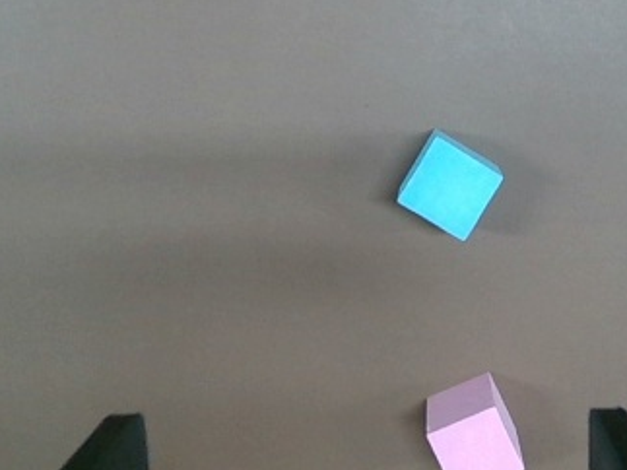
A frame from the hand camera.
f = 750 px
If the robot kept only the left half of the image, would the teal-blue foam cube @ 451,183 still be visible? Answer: no
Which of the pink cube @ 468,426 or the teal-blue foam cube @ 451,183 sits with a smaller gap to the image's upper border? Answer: the teal-blue foam cube
